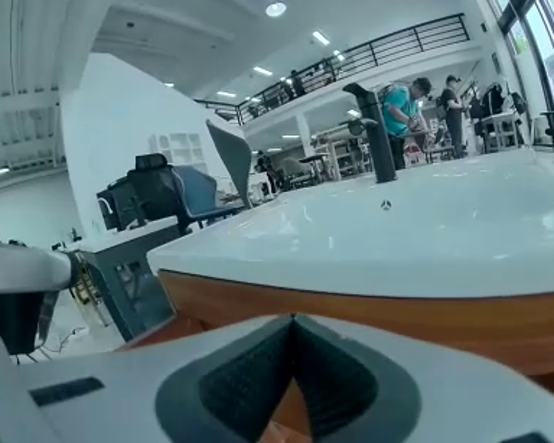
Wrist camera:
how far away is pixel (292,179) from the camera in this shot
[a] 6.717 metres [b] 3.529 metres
[b] 3.529 metres
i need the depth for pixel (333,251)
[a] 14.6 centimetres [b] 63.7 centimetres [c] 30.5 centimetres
[a] 14.6 centimetres
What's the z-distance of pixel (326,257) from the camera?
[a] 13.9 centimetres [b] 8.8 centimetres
[a] 13.9 centimetres
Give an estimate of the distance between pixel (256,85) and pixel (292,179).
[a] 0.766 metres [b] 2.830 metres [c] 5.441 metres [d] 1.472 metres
[c] 5.441 metres
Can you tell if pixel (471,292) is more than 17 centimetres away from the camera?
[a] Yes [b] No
[b] No
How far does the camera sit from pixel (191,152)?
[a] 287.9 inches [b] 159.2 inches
[b] 159.2 inches
